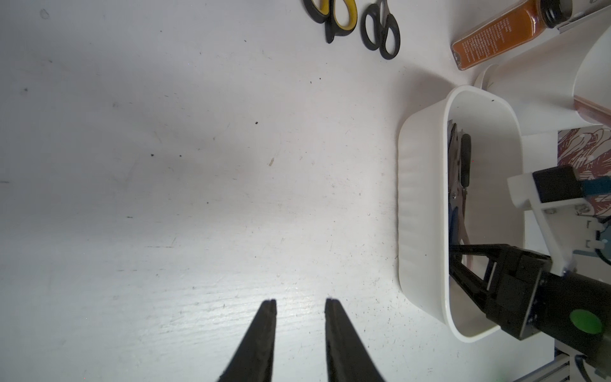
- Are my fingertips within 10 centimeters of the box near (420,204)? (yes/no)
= no
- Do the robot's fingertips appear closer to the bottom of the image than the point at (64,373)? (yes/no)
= no
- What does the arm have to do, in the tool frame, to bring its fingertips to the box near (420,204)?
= 12.5 centimeters right; 3.0 centimeters down; 13.2 centimeters forward
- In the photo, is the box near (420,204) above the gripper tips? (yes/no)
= yes
